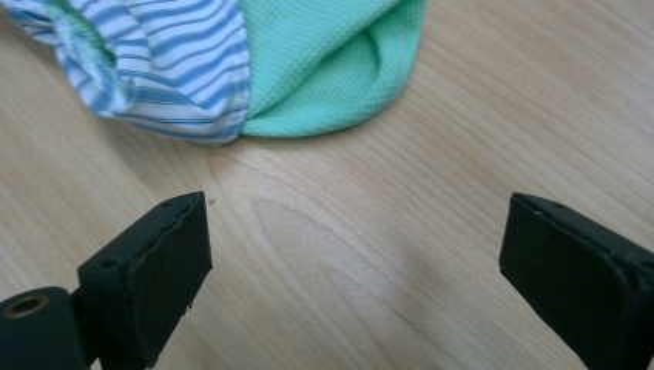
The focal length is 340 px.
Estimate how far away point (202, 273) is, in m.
0.086
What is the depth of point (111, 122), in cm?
14.1
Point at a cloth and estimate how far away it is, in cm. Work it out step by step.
Pixel: (309, 62)
Endpoints: (65, 72), (407, 72)
Size in pixels = 407 − 65 = 342 px
True size ≈ 13.5 cm
Distance from the camera = focal length × true size ÷ size in pixels = 340 × 13.5 ÷ 342 = 13.4 cm
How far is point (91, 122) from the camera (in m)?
0.140
